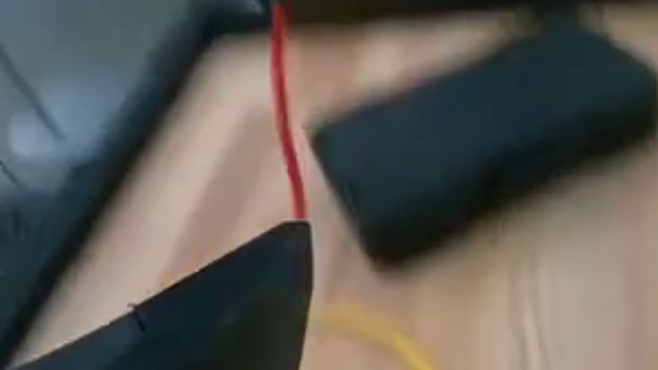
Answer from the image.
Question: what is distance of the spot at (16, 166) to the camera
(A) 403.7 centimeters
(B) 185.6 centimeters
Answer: B

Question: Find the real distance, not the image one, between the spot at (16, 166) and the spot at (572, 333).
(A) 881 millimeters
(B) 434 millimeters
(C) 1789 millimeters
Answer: C

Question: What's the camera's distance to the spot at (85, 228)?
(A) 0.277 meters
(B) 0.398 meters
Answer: B

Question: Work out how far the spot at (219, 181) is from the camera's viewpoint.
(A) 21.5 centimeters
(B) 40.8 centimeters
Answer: B

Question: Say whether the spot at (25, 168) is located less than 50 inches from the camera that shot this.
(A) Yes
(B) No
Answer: B

